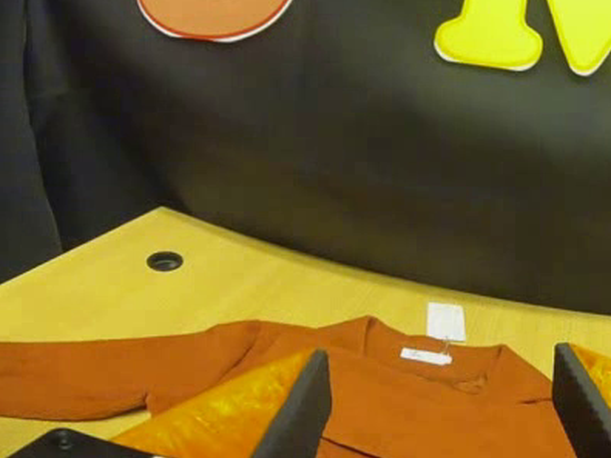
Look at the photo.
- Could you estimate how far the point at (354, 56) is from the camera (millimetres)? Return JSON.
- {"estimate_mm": 524}
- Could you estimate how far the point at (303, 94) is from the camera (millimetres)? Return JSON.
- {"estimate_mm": 575}
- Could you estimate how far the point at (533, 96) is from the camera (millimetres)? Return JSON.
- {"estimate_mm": 452}
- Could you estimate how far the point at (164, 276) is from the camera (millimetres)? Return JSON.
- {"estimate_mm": 662}
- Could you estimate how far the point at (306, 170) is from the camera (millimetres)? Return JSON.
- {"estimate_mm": 631}
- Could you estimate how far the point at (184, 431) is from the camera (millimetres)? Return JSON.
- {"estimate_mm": 113}
